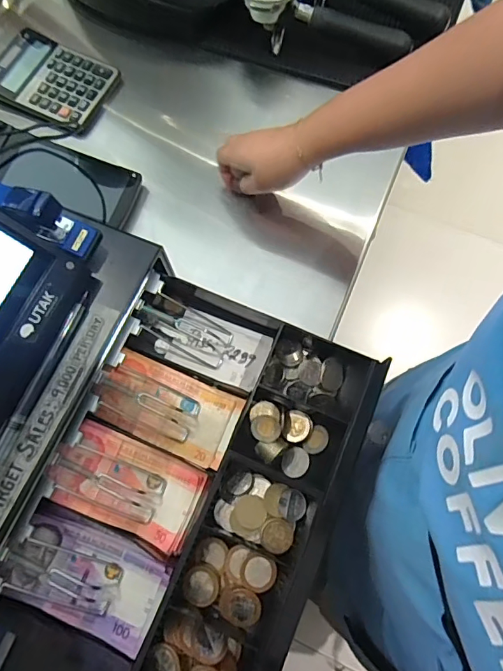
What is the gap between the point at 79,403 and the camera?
37.6cm

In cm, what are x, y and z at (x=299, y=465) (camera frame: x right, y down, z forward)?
(4.1, 11.2, 39.8)

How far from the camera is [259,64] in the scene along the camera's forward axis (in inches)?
23.62

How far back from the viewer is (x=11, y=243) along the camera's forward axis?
0.36 metres

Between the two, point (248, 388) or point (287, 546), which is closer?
point (287, 546)

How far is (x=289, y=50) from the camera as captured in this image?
59.0cm

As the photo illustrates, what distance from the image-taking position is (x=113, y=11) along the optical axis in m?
0.61

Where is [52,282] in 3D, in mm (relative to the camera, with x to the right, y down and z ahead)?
(-160, -43, 366)

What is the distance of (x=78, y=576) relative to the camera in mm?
383

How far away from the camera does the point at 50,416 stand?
365mm

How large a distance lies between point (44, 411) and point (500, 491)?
32.0 centimetres

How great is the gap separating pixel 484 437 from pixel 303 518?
19.2 centimetres

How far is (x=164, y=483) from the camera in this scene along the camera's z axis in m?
0.40

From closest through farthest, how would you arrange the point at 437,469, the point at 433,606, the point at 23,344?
the point at 437,469 < the point at 433,606 < the point at 23,344

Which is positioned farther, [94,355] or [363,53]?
[363,53]

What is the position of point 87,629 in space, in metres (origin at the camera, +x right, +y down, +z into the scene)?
(-0.134, 0.241, 0.376)

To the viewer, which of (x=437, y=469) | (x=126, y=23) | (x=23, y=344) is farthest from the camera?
(x=126, y=23)

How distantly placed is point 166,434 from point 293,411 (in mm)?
117

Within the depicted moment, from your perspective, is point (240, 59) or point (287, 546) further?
point (240, 59)

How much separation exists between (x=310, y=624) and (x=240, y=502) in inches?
37.04

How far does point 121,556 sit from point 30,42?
63.8cm

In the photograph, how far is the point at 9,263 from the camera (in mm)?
355

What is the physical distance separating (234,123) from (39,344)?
1.791 ft
